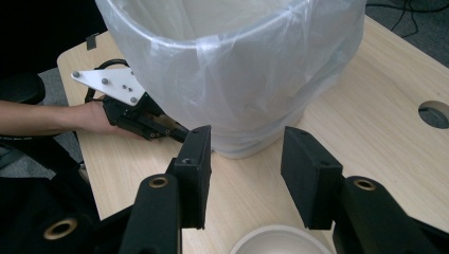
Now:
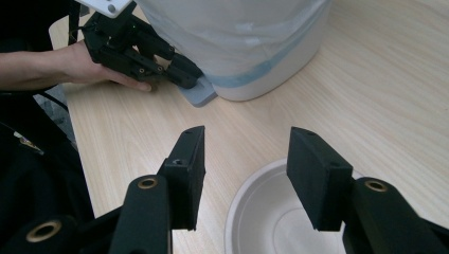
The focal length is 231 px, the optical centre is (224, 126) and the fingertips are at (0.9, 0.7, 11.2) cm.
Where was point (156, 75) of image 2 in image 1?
[164, 137]
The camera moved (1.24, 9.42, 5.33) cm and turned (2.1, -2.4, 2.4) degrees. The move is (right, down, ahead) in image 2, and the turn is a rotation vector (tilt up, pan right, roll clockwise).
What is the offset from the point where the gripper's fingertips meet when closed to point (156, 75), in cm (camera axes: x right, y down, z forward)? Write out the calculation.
Same point in image 1: (164, 137)
Lens distortion: small
With the camera's turn undone = (164, 137) rotated by (-2.1, 2.4, -2.4) degrees = (175, 148)
Shift in y = 148 - 75 = 73 px
Pixels from centre = 148 - 126 = 22 px
Depth = (focal length * move down - pixels from centre * move ahead) / shift = (231 * 9.42 - 22 * 5.33) / 73 = (2176.02 - 117.26) / 73 = 2058.76 / 73 = 28.2 cm
Right of the camera = (x - centre x) * depth / focal length = (156 - 224) * 28.2 / 231 = -8.3 cm
Down from the camera = (y - centre y) * depth / focal length = (75 - 126) * 28.2 / 231 = -6.2 cm
Offset = (right, down, depth) - fingertips = (-8.3, -6.2, 28.2) - (0.9, 0.7, 11.2) = (-9.2, -6.9, 17.0) cm
Between the fingers? no
